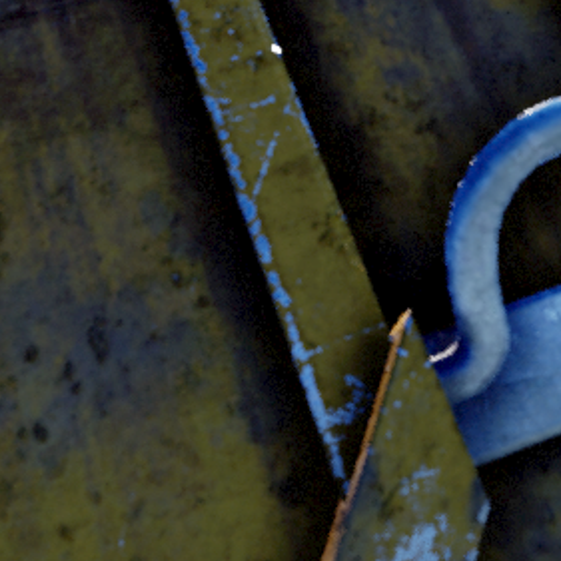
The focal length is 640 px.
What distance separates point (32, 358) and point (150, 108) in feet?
0.69

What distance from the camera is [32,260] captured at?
1.58ft

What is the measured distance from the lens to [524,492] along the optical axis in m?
0.43

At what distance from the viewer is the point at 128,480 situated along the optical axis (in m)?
0.44

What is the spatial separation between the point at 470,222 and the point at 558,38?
252 millimetres

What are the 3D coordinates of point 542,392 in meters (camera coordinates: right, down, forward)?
(0.18, 0.08, 0.44)

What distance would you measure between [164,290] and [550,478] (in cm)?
30

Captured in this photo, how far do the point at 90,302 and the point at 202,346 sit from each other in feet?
0.29

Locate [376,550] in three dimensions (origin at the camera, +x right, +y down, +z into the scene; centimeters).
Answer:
(5, 14, 34)

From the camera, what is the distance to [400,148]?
1.63ft

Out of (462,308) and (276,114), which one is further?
(276,114)

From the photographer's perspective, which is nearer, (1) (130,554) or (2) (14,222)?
(1) (130,554)

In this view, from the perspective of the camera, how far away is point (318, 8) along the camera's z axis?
53 centimetres

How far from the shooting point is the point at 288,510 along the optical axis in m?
0.43

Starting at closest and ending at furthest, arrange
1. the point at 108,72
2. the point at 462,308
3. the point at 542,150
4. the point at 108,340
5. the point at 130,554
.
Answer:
the point at 542,150
the point at 462,308
the point at 130,554
the point at 108,340
the point at 108,72

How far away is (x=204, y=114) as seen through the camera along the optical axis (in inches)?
20.0

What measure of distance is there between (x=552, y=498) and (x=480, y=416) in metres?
0.07

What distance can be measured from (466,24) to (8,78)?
15.0 inches

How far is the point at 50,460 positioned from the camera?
45 cm

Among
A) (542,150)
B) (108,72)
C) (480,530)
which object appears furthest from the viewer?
(108,72)

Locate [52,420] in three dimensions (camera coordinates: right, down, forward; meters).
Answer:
(-0.15, 0.09, 0.45)

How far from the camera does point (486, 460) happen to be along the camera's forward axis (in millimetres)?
428

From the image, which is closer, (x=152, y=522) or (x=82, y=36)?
(x=152, y=522)
